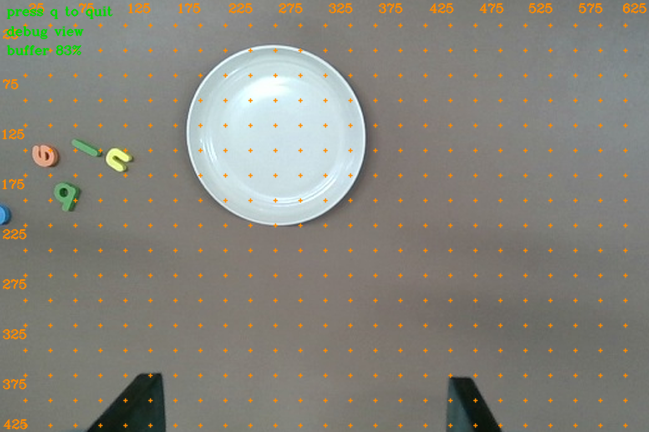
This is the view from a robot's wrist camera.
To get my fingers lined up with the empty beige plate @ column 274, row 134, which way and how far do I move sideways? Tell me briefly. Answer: Approximately 6.3 cm to the left.
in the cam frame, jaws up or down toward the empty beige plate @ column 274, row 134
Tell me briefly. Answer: Up, in the image.
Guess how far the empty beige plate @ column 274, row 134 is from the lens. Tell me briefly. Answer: About 55.5 cm from the camera.
